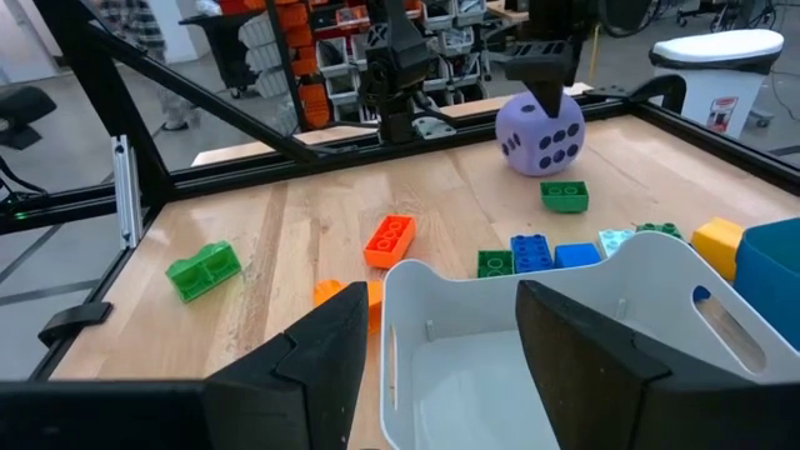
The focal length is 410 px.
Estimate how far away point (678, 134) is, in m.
0.544
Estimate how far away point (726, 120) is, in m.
1.760
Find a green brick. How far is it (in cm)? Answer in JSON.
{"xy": [195, 274], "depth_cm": 39.6}
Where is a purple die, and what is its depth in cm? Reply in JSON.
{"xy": [540, 139], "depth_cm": 45.3}
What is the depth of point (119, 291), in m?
0.425
